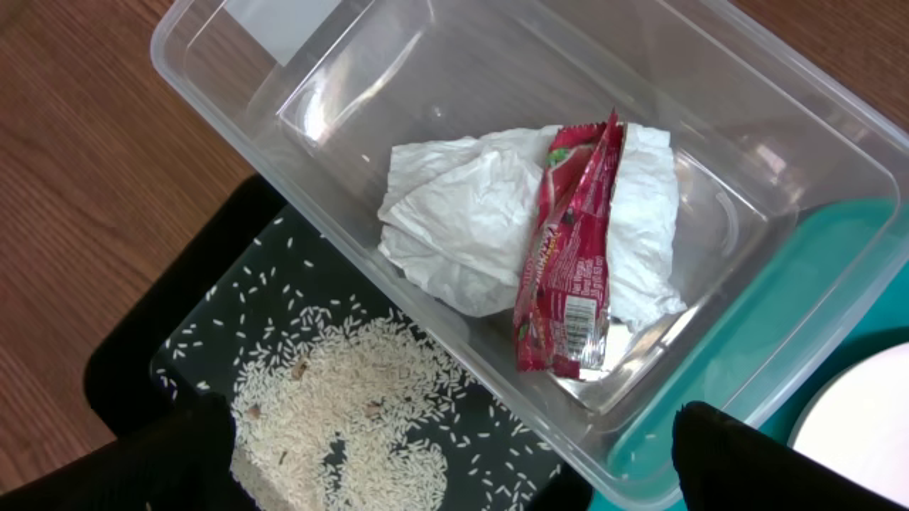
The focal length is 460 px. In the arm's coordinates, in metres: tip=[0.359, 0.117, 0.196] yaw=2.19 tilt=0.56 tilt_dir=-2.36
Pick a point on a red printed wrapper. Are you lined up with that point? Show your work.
Red printed wrapper: pixel (563, 293)
Spot straight below the gripper: (476, 360)
Error right in the picture ≈ 0.042 m
Error up in the picture ≈ 0.030 m
Picture right, in the arm's axes = (cos(yaw), sin(yaw)) = (cos(2.19), sin(2.19)) = (-0.580, 0.814)
Picture up, in the arm's axes = (-sin(yaw), cos(yaw)) = (-0.814, -0.580)
Move = error right · picture right + error up · picture up = 0.042 · (-0.580, 0.814) + 0.030 · (-0.814, -0.580) = (-0.049, 0.017) m
Target = tip + move = (0.359, 0.117) + (-0.049, 0.017) = (0.310, 0.134) m
Distance to move = √((-0.049)² + 0.017²) = 0.052 m
Lined up (within 0.02 m)? 0.052 ≥ 0.02, so no
